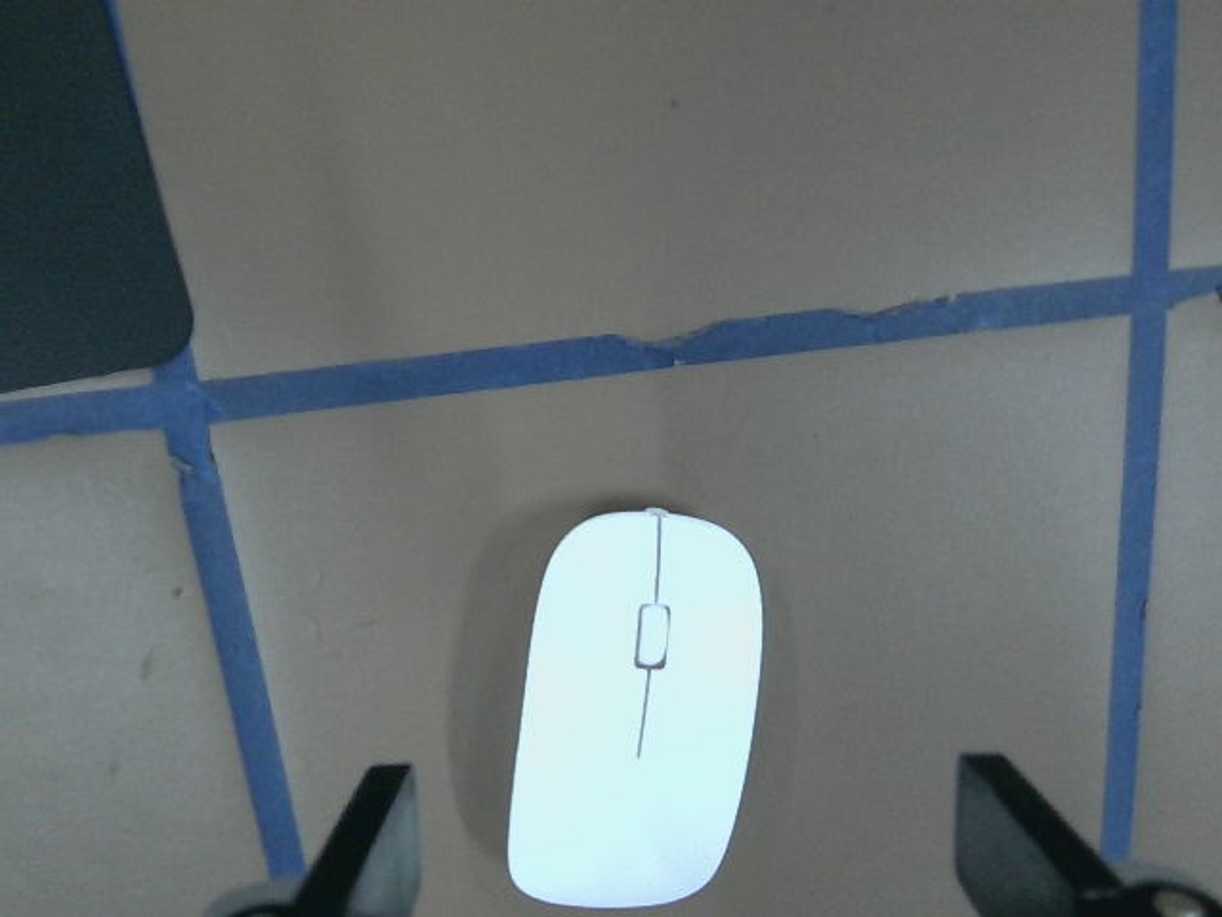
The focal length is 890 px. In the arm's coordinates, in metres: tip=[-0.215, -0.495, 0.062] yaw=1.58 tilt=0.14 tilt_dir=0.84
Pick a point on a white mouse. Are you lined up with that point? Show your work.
White mouse: at (642, 669)
Spot straight below the gripper: (641, 654)
Error right in the picture ≈ 0.000 m
Error up in the picture ≈ -0.004 m
Picture right, in the arm's axes = (cos(yaw), sin(yaw)) = (cos(1.58), sin(1.58)) = (-0.009, 1.000)
Picture up, in the arm's axes = (-sin(yaw), cos(yaw)) = (-1.000, -0.009)
Move = error right × picture right + error up × picture up = 0.000 × (-0.009, 1.000) + (-0.004) × (-1.000, -0.009) = (0.004, 0.000) m
Target = tip + move = (-0.215, -0.495) + (0.004, 0.000) = (-0.211, -0.495) m
Distance to move = √(0.004² + 0.000²) = 0.004 m
Lined up (within 0.02 m)? 0.004 < 0.02, so yes
